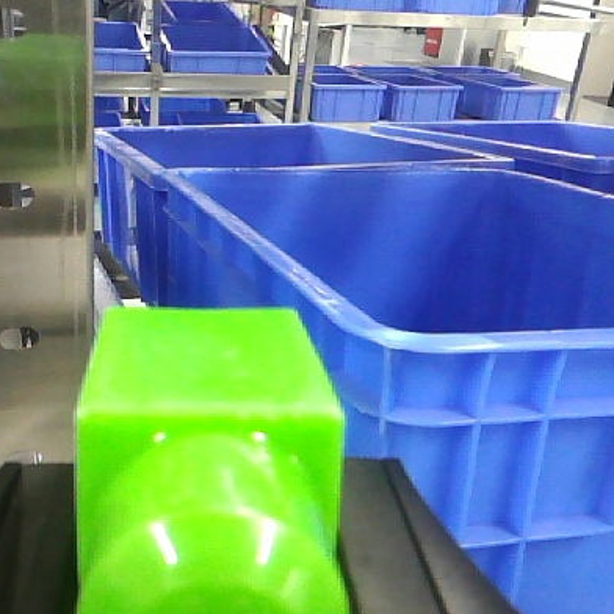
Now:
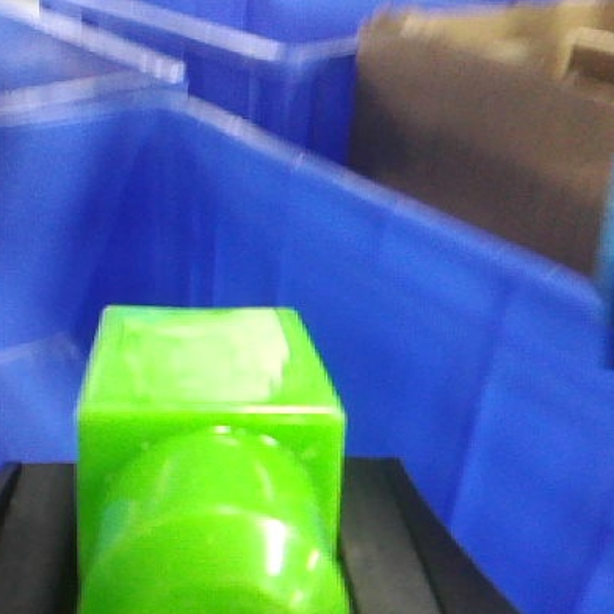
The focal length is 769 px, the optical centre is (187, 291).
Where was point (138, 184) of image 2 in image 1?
[470, 226]
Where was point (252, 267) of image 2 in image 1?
[561, 277]
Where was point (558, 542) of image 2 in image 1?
out of view
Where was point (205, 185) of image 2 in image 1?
[526, 223]
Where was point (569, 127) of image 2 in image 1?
out of view
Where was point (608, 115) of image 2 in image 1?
out of view
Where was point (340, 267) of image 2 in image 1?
out of view
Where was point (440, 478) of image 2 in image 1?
out of view
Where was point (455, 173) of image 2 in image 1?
out of view
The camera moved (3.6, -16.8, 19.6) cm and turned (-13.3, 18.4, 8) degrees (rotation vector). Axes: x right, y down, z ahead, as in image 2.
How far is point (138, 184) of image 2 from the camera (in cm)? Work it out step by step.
Same point in image 1: (470, 226)
Lens distortion: small
Corrected for the turn = (470, 226) rotated by (13.3, -18.4, -8) degrees = (194, 26)
Disparity in y = 26 - 184 = -158 px
Pixels from centre = 26 - 291 = -265 px
Depth = (focal length * move down - pixels from centre * move ahead) / disparity = (769 * (-16.8) - (-265) * 19.6) / (-158) = (-12919.2 - (-5194)) / (-158) = -7725.2 / (-158) = 48.9 cm
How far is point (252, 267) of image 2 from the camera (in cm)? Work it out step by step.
Same point in image 1: (561, 277)
Lens distortion: small
Corrected for the turn = (561, 277) rotated by (13.3, -18.4, -8) degrees = (279, 70)
Disparity in y = 70 - 267 = -197 px
Pixels from centre = 70 - 291 = -221 px
Depth = (focal length * move down - pixels from centre * move ahead) / disparity = (769 * (-16.8) - (-221) * 19.6) / (-197) = (-12919.2 - (-4331.6)) / (-197) = -8587.6 / (-197) = 43.6 cm
